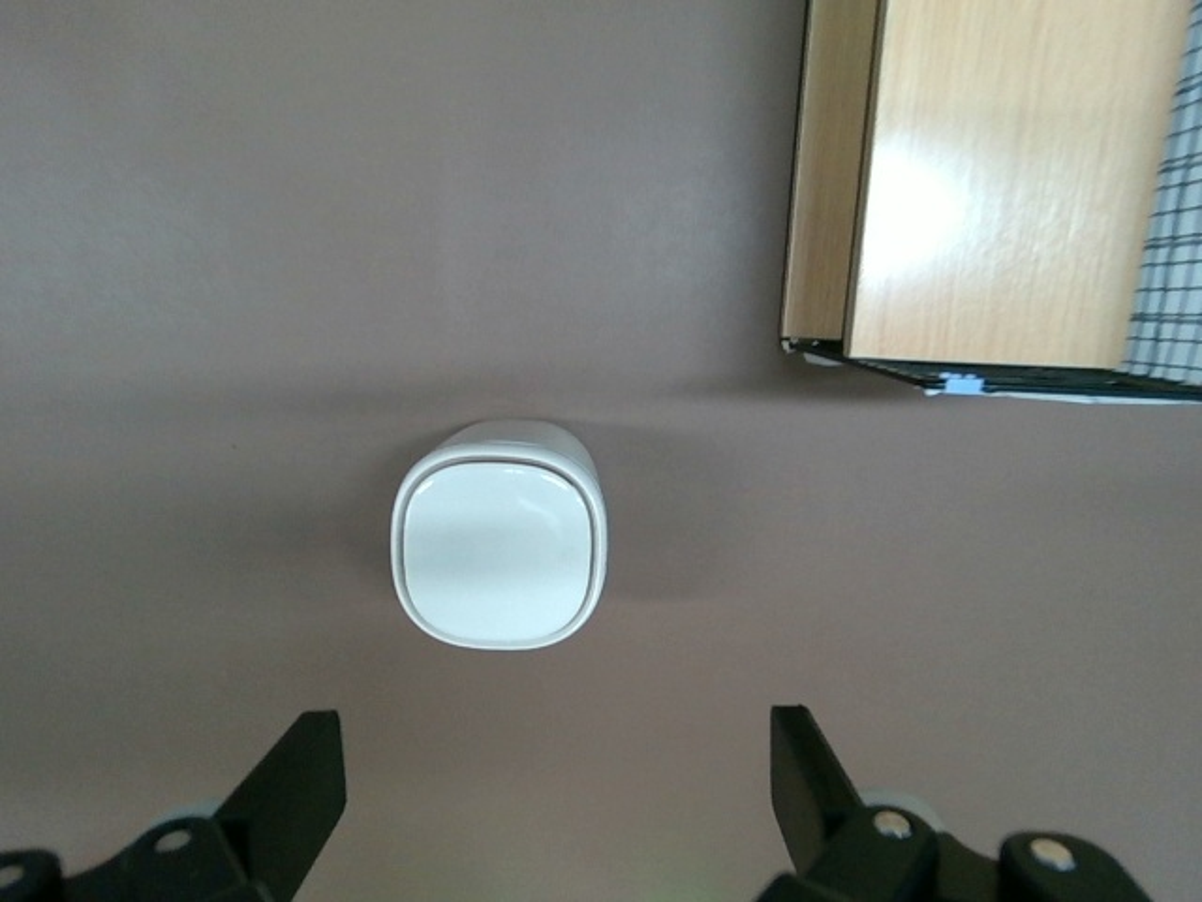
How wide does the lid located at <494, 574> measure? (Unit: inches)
4.7 inches, roughly.
